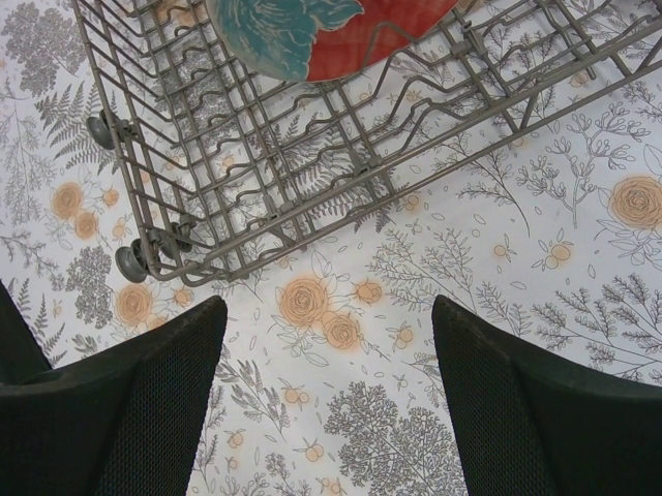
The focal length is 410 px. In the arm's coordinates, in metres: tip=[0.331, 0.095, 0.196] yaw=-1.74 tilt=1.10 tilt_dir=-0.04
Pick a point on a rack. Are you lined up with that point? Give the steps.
Rack: at (244, 165)
Where the gripper would land if lowered vertically: (386, 323)
Offset right in the image ≈ -0.124 m
Offset up in the image ≈ 0.142 m
Image right, in the arm's axes = (cos(yaw), sin(yaw)) = (cos(-1.74), sin(-1.74)) = (-0.168, -0.986)
Image up, in the arm's axes = (-sin(yaw), cos(yaw)) = (0.986, -0.168)
Move = offset right · image right + offset up · image up = -0.124 · (-0.168, -0.986) + 0.142 · (0.986, -0.168) = (0.161, 0.098) m
New position = tip + move = (0.331, 0.095) + (0.161, 0.098) = (0.492, 0.193) m
Length of the move = √(0.161² + 0.098²) = 0.188 m
Lined up (within 0.02 m)? 0.188 ≥ 0.02, so no
